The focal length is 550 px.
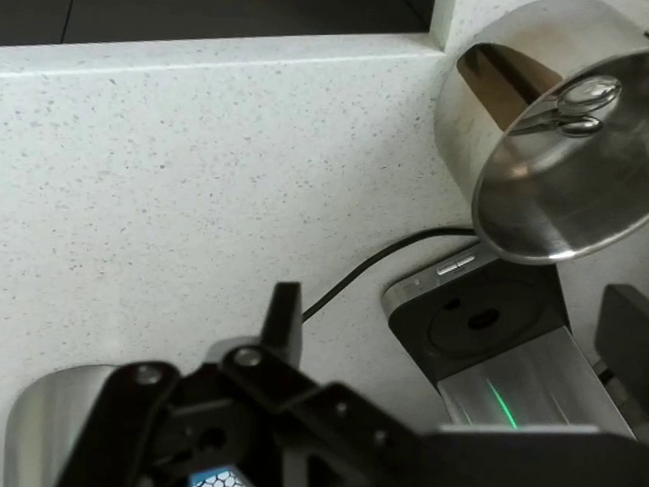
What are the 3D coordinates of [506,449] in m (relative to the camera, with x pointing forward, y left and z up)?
(0.090, -0.030, -0.034)

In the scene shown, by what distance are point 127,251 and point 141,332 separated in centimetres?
10.9

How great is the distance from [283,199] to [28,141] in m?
0.18

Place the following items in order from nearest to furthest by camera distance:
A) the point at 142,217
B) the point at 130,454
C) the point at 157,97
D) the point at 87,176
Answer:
1. the point at 130,454
2. the point at 157,97
3. the point at 87,176
4. the point at 142,217

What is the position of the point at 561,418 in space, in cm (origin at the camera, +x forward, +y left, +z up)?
(55.6, -24.1, -17.8)

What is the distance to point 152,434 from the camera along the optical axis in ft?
0.30

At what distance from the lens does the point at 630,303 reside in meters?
0.14

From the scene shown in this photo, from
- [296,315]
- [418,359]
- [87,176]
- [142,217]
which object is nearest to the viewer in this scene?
[296,315]

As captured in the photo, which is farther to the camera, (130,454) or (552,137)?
(552,137)

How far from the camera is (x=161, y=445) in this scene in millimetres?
98

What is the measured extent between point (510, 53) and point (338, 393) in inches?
12.09

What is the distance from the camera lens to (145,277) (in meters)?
0.48

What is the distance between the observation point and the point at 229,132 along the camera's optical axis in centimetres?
39.6

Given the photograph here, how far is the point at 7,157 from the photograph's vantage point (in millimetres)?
375

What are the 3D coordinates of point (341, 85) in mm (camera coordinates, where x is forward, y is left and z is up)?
(388, -12, 111)

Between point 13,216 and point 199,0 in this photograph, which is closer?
point 13,216

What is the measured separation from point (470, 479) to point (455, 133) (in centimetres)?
32.3

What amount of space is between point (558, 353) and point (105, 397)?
56.8cm

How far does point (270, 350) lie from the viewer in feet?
0.39

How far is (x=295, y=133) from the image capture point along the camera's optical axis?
0.41 metres

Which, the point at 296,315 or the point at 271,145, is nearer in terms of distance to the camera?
the point at 296,315

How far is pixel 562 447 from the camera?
0.297ft

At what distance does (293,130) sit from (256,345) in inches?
12.04
